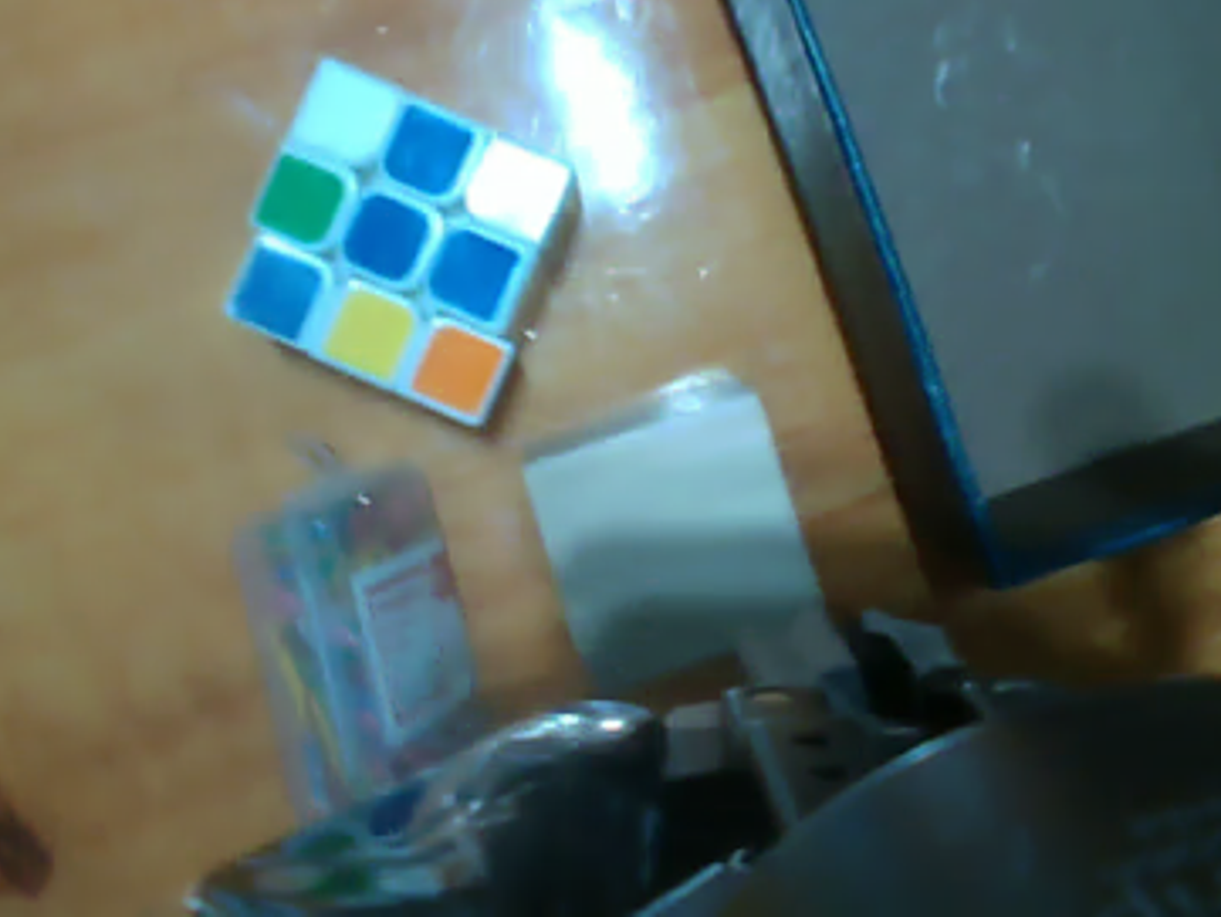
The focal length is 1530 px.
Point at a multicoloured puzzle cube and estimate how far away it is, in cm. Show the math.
Pixel: (410, 218)
Endpoints: (264, 182), (533, 302)
Apparent size = sqrt((533 - 264)^2 + (302 - 182)^2) = 295 px
Real size: about 5.7 cm
Distance from the camera = focal length * real size / apparent size = 1530 * 5.7 / 295 = 29.6 cm
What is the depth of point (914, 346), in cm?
28.4
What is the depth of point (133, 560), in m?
0.353
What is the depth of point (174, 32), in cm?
35.3
